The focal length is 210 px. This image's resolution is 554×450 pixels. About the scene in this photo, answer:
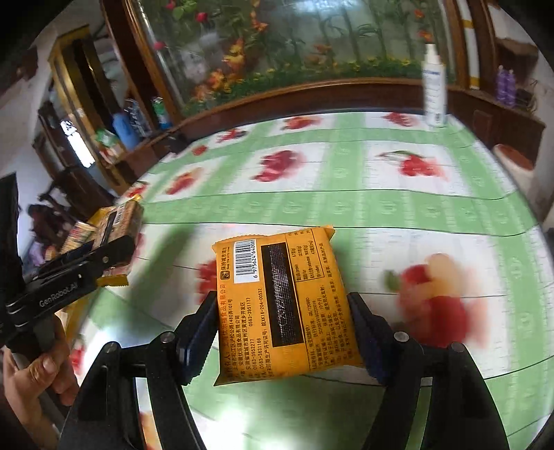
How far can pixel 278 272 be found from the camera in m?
0.12

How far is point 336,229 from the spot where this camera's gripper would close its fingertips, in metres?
0.10

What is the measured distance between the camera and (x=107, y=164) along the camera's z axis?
1463 mm

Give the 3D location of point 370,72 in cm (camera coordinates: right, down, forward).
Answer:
(45.1, -85.1, 77.6)

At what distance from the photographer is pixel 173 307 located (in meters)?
0.19

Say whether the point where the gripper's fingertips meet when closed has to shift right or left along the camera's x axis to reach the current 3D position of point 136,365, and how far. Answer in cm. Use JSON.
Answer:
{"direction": "left", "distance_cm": 5.7}

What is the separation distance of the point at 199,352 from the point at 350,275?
12.9cm

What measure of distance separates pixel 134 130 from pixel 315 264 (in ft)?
6.27

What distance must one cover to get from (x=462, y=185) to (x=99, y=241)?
0.42 meters

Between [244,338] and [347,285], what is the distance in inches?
3.85

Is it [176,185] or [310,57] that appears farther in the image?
[310,57]

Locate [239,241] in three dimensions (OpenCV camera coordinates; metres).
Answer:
(-0.027, 0.002, 0.131)

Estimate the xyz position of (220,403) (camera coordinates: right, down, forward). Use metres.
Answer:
(-0.046, 0.124, 0.119)

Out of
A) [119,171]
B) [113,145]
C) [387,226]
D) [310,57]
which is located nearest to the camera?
[387,226]

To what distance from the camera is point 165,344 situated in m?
0.07

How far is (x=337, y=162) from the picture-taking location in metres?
0.28

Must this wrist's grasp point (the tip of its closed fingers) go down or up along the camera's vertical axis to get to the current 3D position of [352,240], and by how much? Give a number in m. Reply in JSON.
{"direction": "up", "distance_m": 0.035}

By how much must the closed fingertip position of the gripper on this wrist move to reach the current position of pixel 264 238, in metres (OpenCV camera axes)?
(-0.012, -0.036, 0.001)

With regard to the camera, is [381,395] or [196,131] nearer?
[381,395]

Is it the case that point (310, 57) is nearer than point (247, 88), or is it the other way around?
point (310, 57)

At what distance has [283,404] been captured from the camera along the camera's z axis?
0.11 m

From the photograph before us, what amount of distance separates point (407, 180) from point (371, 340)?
0.712 feet

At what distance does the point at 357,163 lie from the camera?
267mm

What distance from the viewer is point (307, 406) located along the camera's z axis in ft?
0.35

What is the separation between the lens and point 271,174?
0.30m

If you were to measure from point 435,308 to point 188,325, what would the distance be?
6.40 inches

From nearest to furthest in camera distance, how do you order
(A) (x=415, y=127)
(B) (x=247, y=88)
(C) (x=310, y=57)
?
(A) (x=415, y=127), (C) (x=310, y=57), (B) (x=247, y=88)
